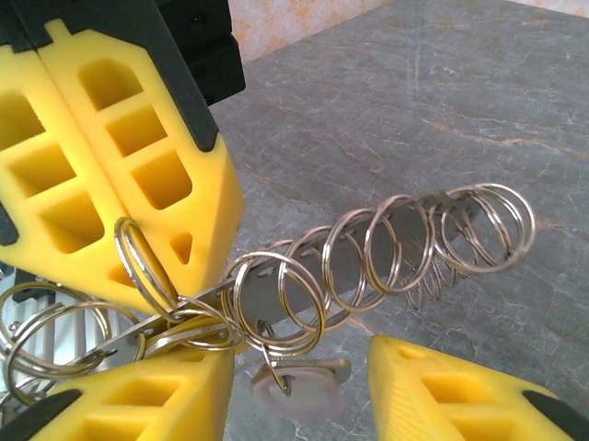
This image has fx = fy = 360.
the point at x=464, y=416 z distance from camera: 2.3 inches.
the point at x=367, y=161 depth from viewpoint: 15.8 inches.
the point at x=142, y=365 distance from viewpoint: 2.9 inches.
the point at x=257, y=204 depth estimate: 15.5 inches.
more remote of the point at x=15, y=217 and the point at x=477, y=276: The point at x=477, y=276.
